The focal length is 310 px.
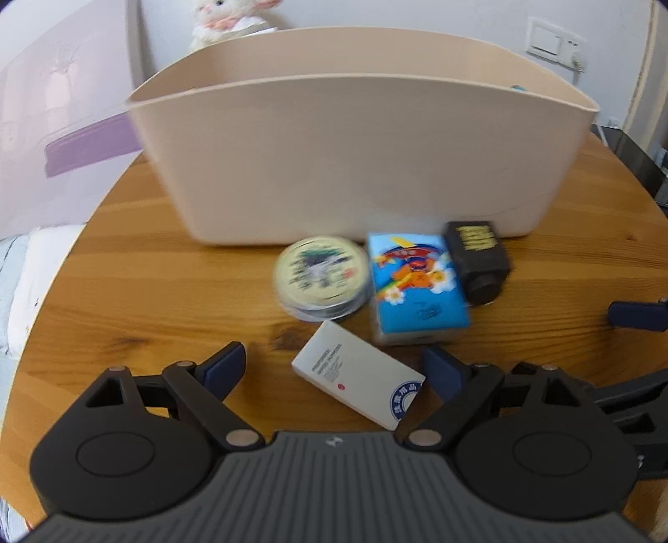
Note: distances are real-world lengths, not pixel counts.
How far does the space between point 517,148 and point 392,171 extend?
0.070 meters

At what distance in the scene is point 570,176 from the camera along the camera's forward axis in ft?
0.901

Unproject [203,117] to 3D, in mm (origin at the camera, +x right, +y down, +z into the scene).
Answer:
(-60, -71, 119)

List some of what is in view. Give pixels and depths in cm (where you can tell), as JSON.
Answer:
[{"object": "round tin", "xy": [321, 276], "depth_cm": 17.0}, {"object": "blue cartoon tissue pack", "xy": [417, 288], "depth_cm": 15.7}, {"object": "white flat box", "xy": [354, 373], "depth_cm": 13.9}, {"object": "lilac board", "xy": [63, 108]}, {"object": "beige plastic bin", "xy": [358, 146], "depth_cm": 13.5}]

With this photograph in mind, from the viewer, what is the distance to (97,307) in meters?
0.184

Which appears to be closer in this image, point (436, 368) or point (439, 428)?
point (439, 428)

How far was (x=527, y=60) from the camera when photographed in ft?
0.614

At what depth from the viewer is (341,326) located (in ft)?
0.505

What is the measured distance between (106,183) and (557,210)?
0.831 meters

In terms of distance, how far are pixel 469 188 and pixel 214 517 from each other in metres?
0.177

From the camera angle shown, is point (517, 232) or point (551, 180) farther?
point (517, 232)

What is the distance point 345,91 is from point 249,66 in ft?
0.702

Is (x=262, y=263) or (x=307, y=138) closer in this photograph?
(x=307, y=138)

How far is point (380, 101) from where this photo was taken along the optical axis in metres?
0.115

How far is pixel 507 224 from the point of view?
187mm

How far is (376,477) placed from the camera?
0.159ft

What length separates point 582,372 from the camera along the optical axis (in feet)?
0.465

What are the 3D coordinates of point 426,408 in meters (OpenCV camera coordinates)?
(0.046, 0.067, 0.141)
